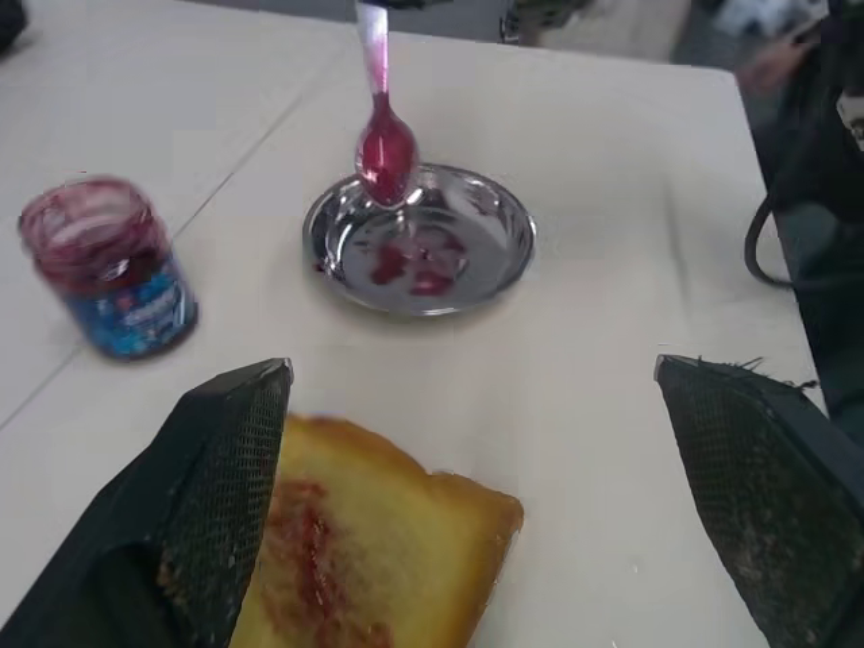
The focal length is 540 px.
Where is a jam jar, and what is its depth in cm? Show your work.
Pixel: (108, 266)
Edge pixels: (67, 184), (152, 354)
Span in pixels = √((152 − 67)² + (354 − 184)²) = 190 px
Actual span ≈ 8.8 cm
Distance from the camera = focal length × actual span / span in pixels = 540 × 8.8 / 190 = 25.0 cm
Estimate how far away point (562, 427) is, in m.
0.259
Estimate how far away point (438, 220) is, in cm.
35.0
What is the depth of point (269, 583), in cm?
19.1
